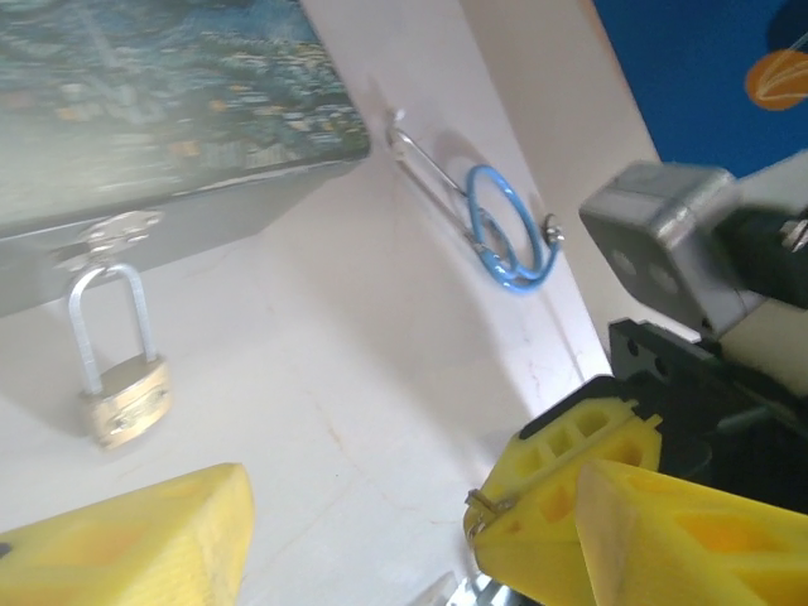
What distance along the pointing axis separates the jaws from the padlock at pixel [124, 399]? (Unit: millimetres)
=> 70 mm
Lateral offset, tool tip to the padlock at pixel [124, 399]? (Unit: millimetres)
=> 100 mm left
